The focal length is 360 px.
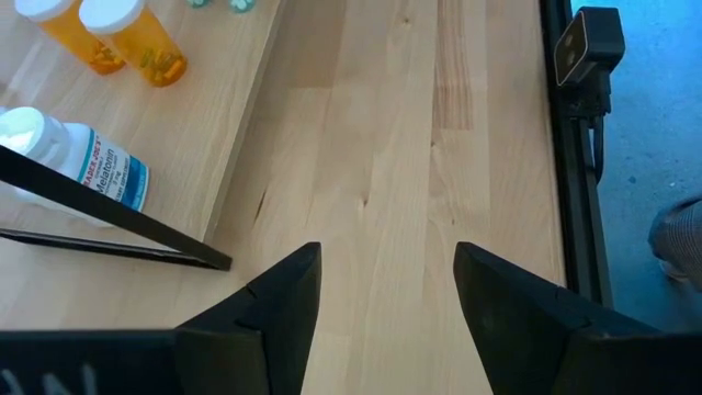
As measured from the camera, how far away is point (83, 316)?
0.280 metres

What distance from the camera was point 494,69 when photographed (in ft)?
1.062

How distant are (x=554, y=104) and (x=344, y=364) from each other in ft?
0.893

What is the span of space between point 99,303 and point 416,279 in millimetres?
253

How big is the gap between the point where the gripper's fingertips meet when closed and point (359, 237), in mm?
169

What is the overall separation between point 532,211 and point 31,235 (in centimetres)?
38.1

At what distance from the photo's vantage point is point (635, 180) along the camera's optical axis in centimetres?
104.6

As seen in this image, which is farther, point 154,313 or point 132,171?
point 154,313

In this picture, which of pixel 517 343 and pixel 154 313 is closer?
pixel 517 343

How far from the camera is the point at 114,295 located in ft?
0.932

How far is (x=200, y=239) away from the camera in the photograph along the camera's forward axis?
0.790 ft

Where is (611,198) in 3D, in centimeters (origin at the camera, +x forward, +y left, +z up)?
(102.9, -75.3, 0.9)

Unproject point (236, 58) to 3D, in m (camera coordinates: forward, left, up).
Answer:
(0.304, 0.101, 0.123)

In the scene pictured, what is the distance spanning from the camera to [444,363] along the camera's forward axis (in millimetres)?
237

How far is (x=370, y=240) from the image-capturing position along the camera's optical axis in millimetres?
276

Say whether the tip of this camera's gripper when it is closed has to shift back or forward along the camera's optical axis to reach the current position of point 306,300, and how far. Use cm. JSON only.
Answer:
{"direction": "back", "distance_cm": 2.3}

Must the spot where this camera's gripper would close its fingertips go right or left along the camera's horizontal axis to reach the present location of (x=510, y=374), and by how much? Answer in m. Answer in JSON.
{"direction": "right", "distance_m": 0.023}

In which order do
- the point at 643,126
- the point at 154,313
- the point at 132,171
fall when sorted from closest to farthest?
the point at 132,171
the point at 154,313
the point at 643,126

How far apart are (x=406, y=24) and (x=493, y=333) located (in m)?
0.347

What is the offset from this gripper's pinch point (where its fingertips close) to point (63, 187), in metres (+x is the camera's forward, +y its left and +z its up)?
(0.030, 0.126, 0.025)

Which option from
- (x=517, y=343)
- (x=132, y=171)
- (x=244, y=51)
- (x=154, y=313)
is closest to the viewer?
(x=517, y=343)

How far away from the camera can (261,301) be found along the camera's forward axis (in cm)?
6.9

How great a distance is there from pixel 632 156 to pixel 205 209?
1.275 meters

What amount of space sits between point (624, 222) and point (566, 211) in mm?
947

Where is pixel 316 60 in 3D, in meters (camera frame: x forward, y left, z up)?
(0.353, 0.038, 0.140)

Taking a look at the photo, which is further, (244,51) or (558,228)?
(244,51)

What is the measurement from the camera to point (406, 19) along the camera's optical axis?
0.360m
